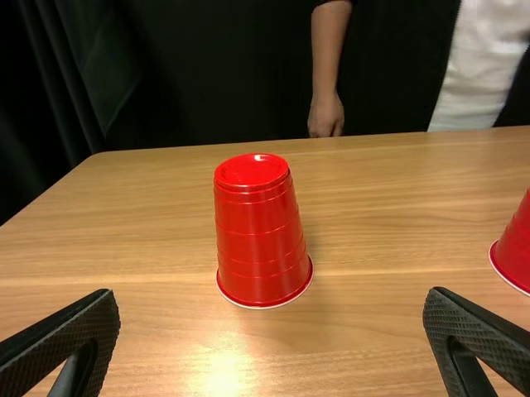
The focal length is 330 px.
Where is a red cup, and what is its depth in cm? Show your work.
Location: (266, 266)
Edge pixels: (260, 154), (266, 308)
Apparent size = √((266 − 260)² + (308 − 154)²) = 154 px
Real size ≈ 13.4 cm
Distance from the camera = focal length × real size ÷ apparent size = 330 × 13.4 ÷ 154 = 28.7 cm
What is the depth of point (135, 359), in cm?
25.0
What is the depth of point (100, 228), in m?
0.41
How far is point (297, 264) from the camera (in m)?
0.28
